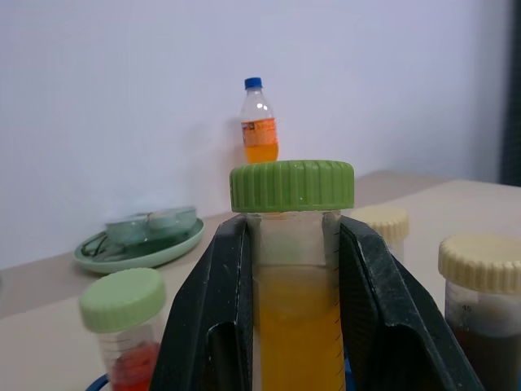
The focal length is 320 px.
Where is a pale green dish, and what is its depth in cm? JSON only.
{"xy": [161, 257], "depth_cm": 45.8}
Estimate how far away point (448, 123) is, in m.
0.952
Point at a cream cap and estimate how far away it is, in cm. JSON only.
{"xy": [482, 262], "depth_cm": 12.9}
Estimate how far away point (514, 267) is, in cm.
12.7
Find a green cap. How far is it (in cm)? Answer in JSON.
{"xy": [291, 185], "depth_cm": 7.7}
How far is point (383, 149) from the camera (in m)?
0.856
